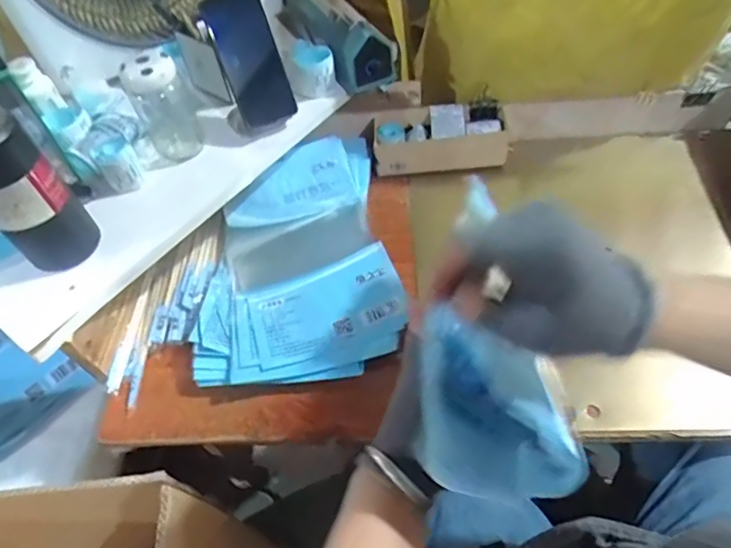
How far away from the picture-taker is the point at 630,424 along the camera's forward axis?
0.54 metres

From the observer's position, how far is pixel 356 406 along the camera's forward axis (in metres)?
0.58

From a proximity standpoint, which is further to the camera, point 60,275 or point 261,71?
point 261,71

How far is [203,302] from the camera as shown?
2.130 feet

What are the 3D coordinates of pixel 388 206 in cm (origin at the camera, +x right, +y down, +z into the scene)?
(3.7, -10.7, 79.4)

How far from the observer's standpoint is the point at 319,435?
57.0cm

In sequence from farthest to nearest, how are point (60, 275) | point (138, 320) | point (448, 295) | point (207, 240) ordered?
point (207, 240) → point (138, 320) → point (60, 275) → point (448, 295)

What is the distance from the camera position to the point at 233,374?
22.83 inches

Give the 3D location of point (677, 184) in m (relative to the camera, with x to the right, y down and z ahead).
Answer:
(0.476, -0.136, 0.761)

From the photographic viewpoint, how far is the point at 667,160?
76.3 centimetres

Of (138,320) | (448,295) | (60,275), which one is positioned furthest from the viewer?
(138,320)

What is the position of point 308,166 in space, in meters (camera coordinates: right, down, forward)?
(-0.087, -0.163, 0.754)

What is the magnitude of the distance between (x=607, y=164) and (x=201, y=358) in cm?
66.0

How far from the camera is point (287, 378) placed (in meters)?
0.58

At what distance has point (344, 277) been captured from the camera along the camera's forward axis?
0.66m

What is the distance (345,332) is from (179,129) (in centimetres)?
36.7

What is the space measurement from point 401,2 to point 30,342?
39.25 inches

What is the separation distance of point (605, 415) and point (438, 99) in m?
0.62

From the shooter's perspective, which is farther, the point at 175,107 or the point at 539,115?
the point at 539,115

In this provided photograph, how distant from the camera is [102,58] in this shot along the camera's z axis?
2.444 ft

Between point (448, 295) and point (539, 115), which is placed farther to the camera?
point (539, 115)

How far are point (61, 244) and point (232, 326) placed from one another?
215 millimetres

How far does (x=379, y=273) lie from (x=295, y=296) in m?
0.12
